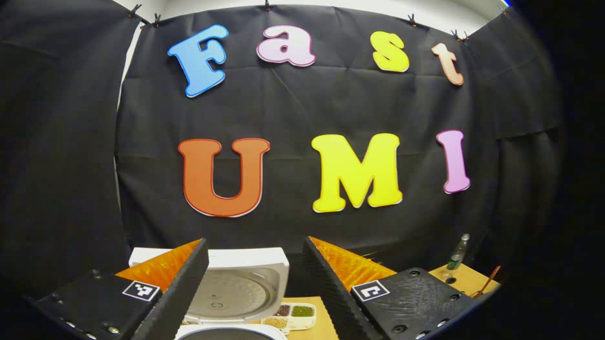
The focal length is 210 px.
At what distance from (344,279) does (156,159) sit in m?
0.736

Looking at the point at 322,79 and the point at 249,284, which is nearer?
the point at 249,284

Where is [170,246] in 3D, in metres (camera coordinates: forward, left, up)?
(0.587, 0.454, -0.334)

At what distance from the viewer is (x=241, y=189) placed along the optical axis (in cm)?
66.1

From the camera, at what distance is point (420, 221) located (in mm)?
737

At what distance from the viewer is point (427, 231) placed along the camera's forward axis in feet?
2.432

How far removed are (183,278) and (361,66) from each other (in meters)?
0.914

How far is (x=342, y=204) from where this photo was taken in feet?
2.365

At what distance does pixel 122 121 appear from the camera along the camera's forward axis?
55.1 centimetres

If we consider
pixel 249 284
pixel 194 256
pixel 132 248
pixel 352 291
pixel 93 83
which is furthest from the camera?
pixel 132 248

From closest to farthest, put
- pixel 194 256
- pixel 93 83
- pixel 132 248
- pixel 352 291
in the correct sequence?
1. pixel 352 291
2. pixel 194 256
3. pixel 93 83
4. pixel 132 248

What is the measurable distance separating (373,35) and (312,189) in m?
0.834

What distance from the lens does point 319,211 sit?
705 mm

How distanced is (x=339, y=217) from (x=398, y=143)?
1.300 ft

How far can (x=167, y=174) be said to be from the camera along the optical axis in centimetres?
60.2

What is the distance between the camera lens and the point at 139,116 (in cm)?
57.6

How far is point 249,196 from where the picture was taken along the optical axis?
66.4cm

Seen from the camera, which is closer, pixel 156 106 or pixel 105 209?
pixel 105 209

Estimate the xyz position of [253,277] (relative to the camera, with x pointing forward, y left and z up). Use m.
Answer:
(0.241, 0.057, -0.169)

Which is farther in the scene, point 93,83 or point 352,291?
point 93,83

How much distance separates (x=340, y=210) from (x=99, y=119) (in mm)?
964

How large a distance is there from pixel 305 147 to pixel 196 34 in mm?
731

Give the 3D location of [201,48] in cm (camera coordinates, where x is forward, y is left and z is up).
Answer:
(63.4, 39.3, 57.0)
